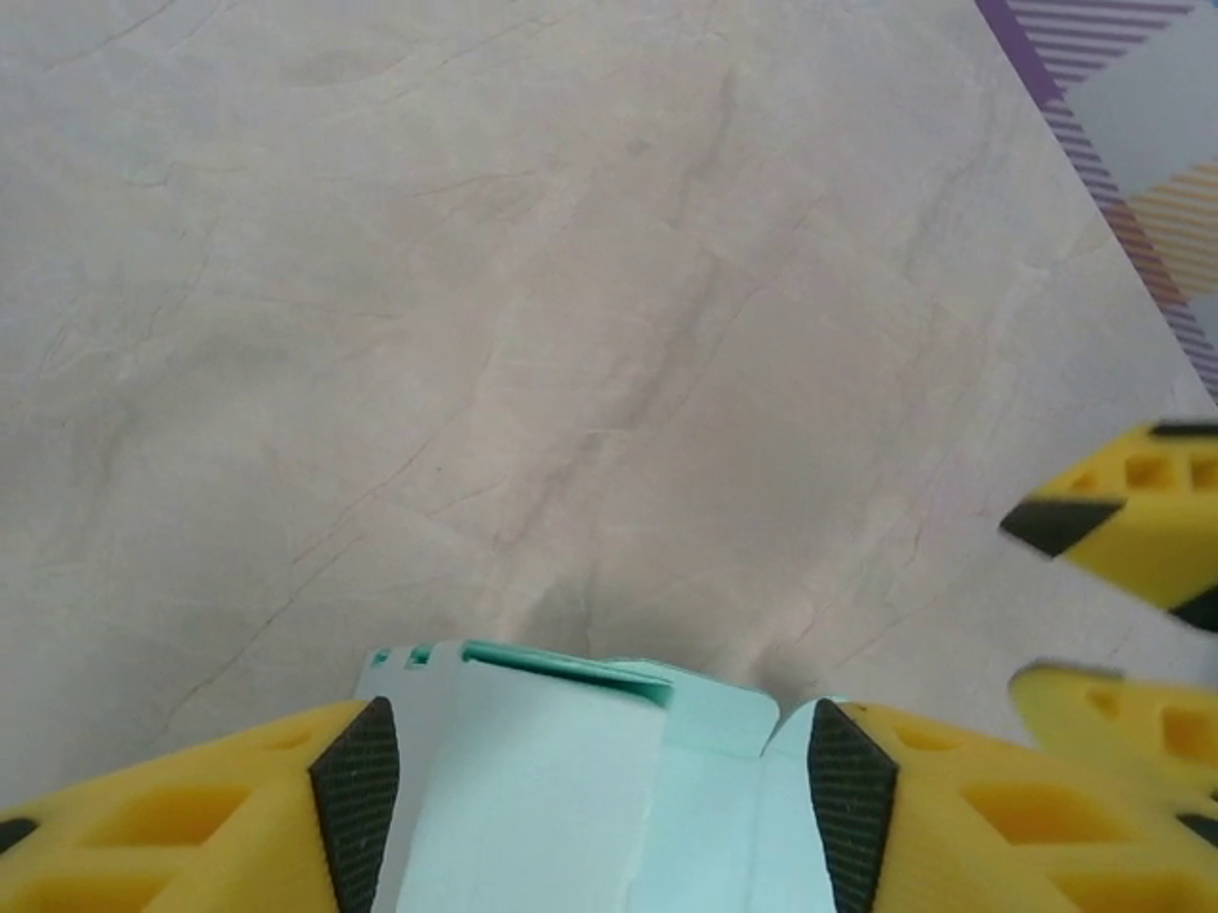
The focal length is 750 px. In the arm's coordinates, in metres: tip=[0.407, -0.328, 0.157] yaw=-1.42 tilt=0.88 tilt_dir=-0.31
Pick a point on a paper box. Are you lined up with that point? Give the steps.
Paper box: at (571, 780)
Going straight down, the gripper lands at: (506, 731)
Gap right in the picture: about 0.012 m
Gap up in the picture: about -0.008 m
Picture right, in the arm's axes = (cos(yaw), sin(yaw)) = (cos(-1.42), sin(-1.42)) = (0.150, -0.989)
Picture up, in the arm's axes = (-sin(yaw), cos(yaw)) = (0.989, 0.150)
Move = gap right * picture right + gap up * picture up = 0.012 * (0.150, -0.989) + (-0.008) * (0.989, 0.150) = (-0.006, -0.013) m
Target = tip + move = (0.407, -0.328) + (-0.006, -0.013) = (0.401, -0.341) m
Length of the move = sqrt((-0.006)^2 + (-0.013)^2) = 0.014 m
Lined up (within 0.02 m)? 0.014 < 0.02, so yes
